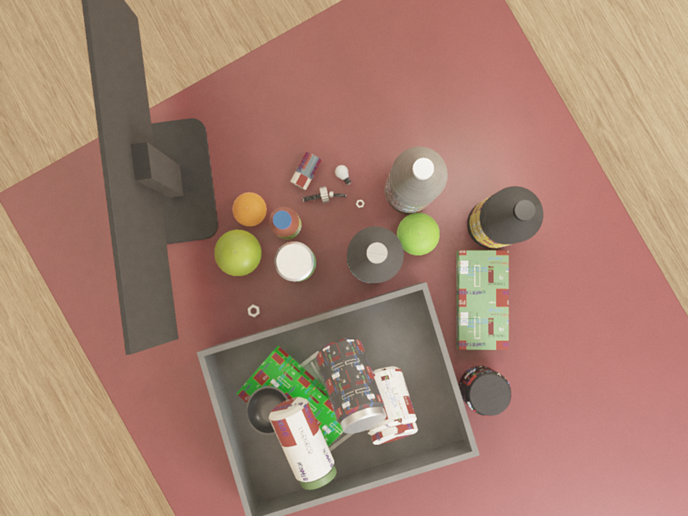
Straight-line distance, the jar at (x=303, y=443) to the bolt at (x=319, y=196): 0.44 m.
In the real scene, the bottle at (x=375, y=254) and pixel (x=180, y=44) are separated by 1.35 m, point to point.
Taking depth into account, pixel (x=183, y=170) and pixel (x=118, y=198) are 0.39 m apart.
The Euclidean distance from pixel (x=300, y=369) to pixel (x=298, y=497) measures 0.22 m.
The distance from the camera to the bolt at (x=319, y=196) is 1.63 m.
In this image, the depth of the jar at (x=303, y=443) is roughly 1.47 m.
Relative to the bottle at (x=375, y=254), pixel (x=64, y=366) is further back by 1.09 m.
